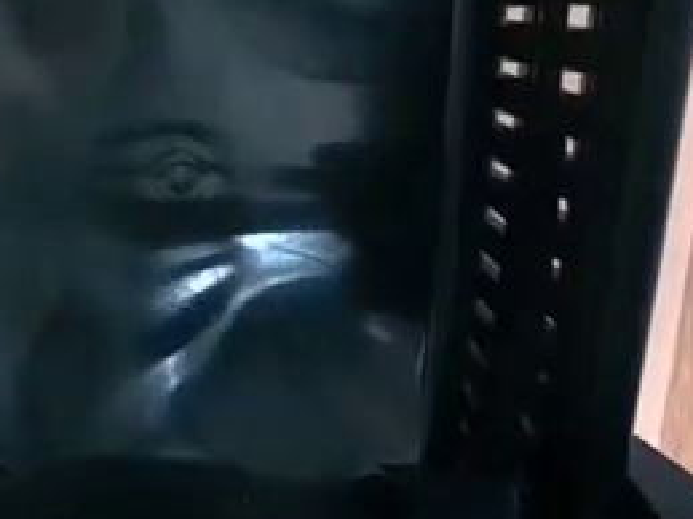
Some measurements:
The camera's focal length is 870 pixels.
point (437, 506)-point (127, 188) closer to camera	Point (437, 506).
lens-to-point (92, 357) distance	16.2 centimetres.
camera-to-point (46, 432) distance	16.6 centimetres.
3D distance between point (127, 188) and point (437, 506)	9.3 centimetres.
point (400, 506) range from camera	15.6 centimetres.
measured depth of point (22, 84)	15.1 centimetres.
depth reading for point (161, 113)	15.0 centimetres.
